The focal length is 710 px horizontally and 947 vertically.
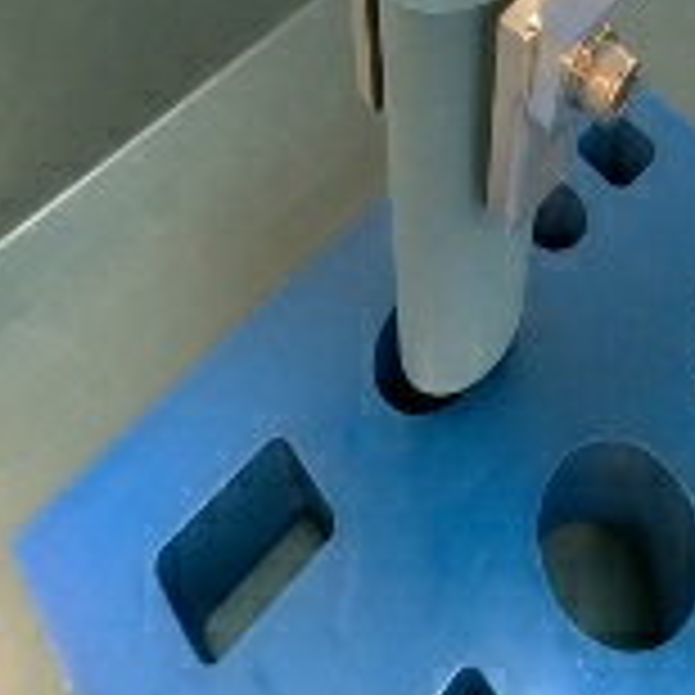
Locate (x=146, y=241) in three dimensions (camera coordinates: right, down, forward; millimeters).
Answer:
(-83, -34, 303)

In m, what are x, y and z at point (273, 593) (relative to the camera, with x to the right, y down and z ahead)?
(-0.023, 0.059, 0.236)

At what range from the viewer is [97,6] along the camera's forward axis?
0.294 meters

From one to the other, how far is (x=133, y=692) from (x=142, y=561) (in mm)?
25

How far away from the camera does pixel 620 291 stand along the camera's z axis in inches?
8.30

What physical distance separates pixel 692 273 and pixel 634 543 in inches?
2.70

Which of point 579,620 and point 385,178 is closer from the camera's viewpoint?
point 579,620

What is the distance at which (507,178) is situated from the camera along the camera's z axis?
0.408 feet

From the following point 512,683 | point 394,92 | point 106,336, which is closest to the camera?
point 394,92

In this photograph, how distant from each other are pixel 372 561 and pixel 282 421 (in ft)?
0.134

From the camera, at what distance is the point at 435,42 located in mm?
112

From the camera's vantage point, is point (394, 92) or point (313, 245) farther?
point (313, 245)

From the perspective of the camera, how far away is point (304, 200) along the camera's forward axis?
30.2cm

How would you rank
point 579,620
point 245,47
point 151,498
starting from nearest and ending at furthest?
point 151,498
point 579,620
point 245,47

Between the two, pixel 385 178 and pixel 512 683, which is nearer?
pixel 512 683

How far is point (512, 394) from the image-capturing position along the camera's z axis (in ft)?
0.661

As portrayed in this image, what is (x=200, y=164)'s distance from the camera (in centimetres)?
31.6

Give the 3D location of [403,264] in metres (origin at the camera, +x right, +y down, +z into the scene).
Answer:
(0.013, -0.015, 0.162)

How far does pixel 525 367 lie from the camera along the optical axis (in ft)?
0.671

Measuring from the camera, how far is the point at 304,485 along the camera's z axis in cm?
21.5

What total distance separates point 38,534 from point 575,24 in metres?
0.171

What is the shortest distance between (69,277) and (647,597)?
0.238 metres
